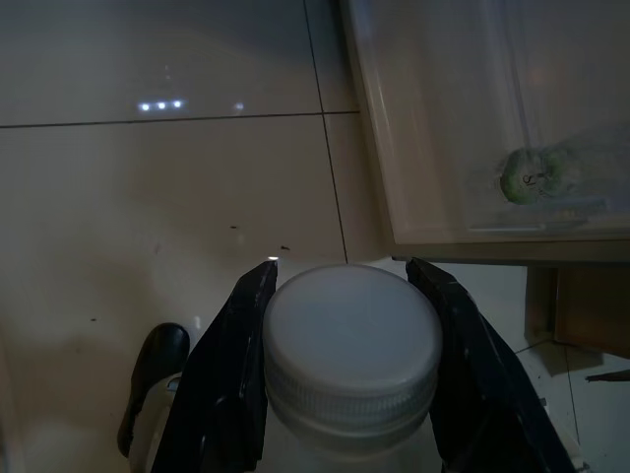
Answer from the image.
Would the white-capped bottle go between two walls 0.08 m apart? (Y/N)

Y

